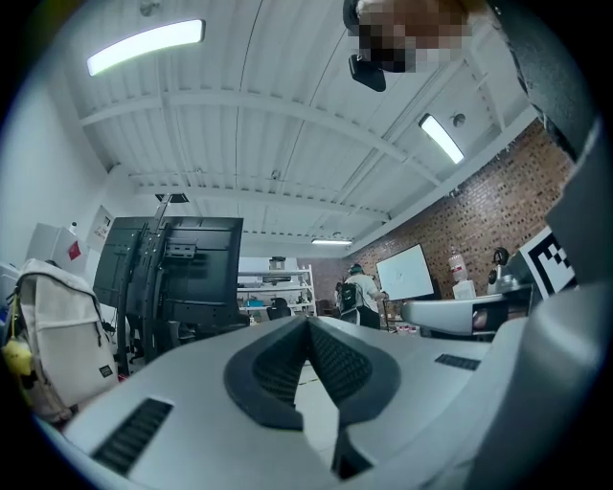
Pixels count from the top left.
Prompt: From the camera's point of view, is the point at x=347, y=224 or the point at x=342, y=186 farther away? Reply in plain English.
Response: Of the two, the point at x=342, y=186 and the point at x=347, y=224, the farther is the point at x=347, y=224.

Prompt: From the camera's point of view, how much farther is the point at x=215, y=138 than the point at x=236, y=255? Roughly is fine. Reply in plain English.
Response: Relative to the point at x=236, y=255, the point at x=215, y=138 is further back by 0.6 meters.

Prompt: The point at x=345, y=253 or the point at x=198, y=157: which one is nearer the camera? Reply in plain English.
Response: Comparing the point at x=345, y=253 and the point at x=198, y=157, the smaller distance from the camera belongs to the point at x=198, y=157.

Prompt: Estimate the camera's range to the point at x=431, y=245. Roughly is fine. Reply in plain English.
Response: The distance between the lens and the point at x=431, y=245 is 2.6 meters.

